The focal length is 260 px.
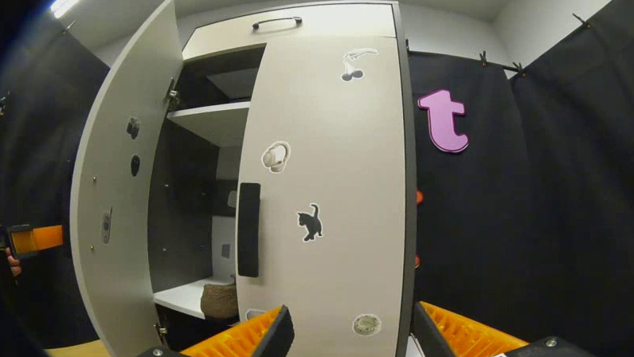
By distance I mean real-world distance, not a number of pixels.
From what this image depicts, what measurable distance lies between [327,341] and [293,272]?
0.451 feet

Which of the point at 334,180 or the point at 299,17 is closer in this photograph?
the point at 334,180

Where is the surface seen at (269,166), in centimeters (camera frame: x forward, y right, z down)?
(38.5, -7.3, -2.2)

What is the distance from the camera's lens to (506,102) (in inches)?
30.21

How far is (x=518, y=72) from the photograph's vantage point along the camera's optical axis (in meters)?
0.777

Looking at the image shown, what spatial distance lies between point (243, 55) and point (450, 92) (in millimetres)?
767

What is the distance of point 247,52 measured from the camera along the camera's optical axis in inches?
19.11

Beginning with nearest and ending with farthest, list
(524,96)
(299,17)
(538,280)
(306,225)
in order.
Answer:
(306,225)
(299,17)
(538,280)
(524,96)

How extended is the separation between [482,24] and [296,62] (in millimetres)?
2101

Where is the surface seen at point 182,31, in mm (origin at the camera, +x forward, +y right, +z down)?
(1579, -1184, -1397)

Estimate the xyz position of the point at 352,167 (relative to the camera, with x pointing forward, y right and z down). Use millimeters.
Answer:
(362, 51, -18)

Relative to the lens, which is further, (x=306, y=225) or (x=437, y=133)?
(x=437, y=133)

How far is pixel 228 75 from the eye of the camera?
59.4cm

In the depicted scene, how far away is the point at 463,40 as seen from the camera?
1.395 m

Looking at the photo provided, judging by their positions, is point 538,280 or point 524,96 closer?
point 538,280

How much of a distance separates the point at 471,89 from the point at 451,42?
37.92 inches

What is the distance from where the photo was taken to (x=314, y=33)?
0.443 meters

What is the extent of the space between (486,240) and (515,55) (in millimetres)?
1610

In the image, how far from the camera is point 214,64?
1.720ft

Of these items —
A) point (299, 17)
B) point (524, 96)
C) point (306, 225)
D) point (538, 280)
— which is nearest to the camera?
point (306, 225)

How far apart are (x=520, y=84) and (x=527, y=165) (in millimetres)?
438

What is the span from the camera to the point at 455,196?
2.480 feet

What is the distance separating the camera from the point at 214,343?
9.1cm
